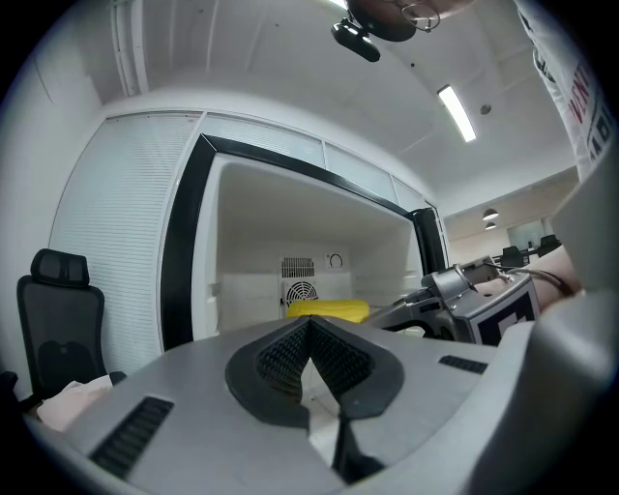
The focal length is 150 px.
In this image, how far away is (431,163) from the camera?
2.12 metres

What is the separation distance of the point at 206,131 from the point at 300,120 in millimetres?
897

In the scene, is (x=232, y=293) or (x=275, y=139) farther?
(x=275, y=139)

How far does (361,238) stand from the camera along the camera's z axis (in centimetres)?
35.5

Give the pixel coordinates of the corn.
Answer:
[327,310]

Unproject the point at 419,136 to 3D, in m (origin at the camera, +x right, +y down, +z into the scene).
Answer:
(1.806, -1.804, 1.725)

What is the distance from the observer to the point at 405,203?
175.9 cm

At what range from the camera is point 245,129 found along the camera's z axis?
2.986 feet

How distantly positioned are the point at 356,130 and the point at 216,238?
2.35 metres

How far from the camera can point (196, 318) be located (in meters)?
0.07

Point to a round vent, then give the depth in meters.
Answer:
(300, 289), 0.320 meters

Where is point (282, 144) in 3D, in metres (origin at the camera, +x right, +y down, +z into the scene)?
(-0.216, -0.822, 1.031)

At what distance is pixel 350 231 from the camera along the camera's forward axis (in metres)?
0.30

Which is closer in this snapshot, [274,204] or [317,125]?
[274,204]

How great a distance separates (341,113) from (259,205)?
235.7cm

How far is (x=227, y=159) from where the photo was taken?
10.3 cm

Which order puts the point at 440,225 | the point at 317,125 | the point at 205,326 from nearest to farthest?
the point at 205,326, the point at 317,125, the point at 440,225

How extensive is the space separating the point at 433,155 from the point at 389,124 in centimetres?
112.9

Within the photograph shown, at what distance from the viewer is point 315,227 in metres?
0.26
